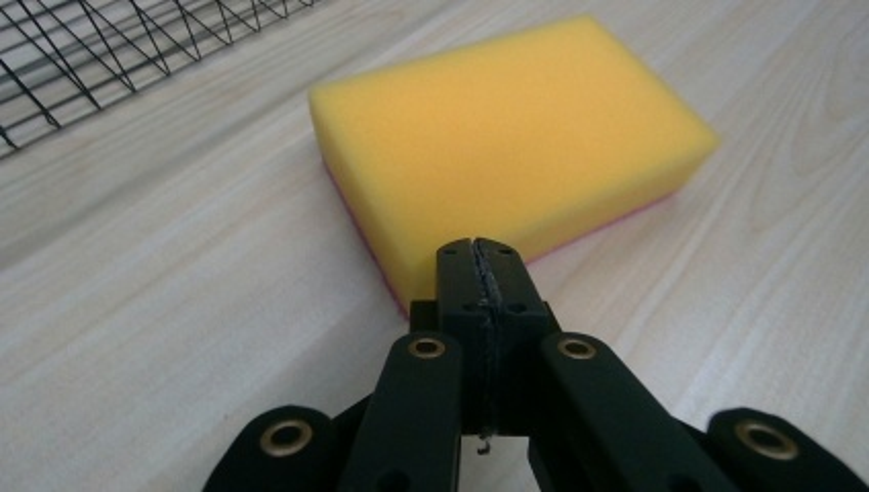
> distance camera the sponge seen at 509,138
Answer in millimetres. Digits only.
137
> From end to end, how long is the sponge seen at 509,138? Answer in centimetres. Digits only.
11.5
